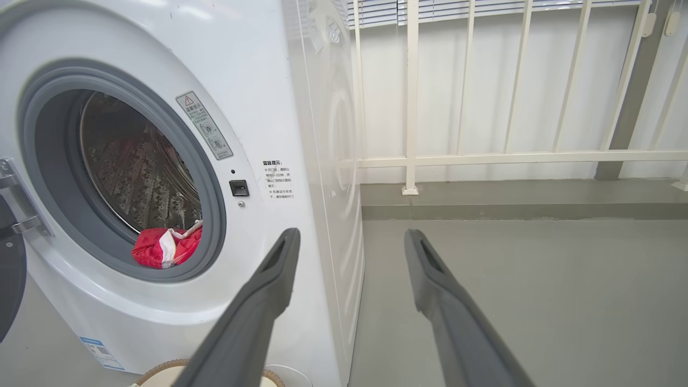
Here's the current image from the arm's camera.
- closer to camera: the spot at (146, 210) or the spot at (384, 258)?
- the spot at (146, 210)
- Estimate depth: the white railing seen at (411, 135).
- 116.4 cm
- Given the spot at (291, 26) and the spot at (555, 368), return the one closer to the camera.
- the spot at (291, 26)
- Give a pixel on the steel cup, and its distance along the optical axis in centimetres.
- steel cup not found
